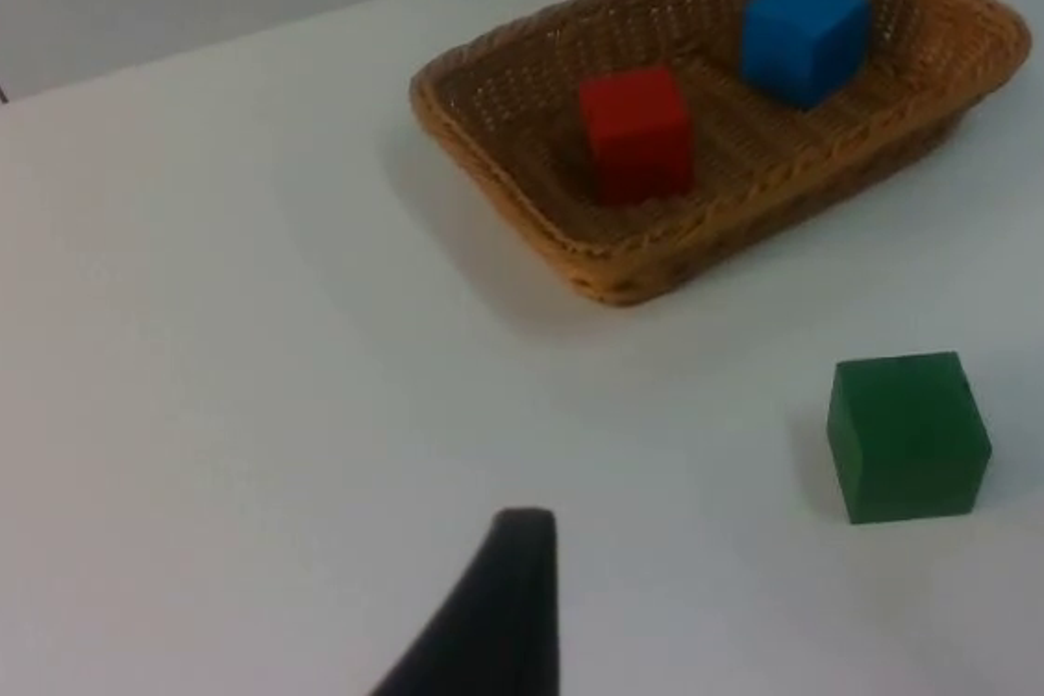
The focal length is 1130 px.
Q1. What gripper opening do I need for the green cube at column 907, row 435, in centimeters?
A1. 6.5 centimeters

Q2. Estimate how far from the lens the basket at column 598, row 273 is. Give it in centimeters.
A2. 50.2 centimeters

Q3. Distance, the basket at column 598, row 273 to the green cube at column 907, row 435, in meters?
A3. 0.148 meters

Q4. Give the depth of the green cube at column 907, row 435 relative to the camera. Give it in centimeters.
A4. 44.2 centimeters

